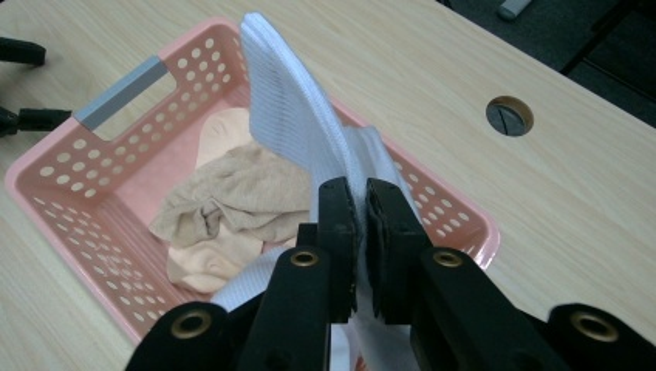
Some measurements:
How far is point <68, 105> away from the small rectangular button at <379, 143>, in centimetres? not in view
Can you tell how far the pink basket at <116, 93> is from the camera, in centimetres? 26.3 cm
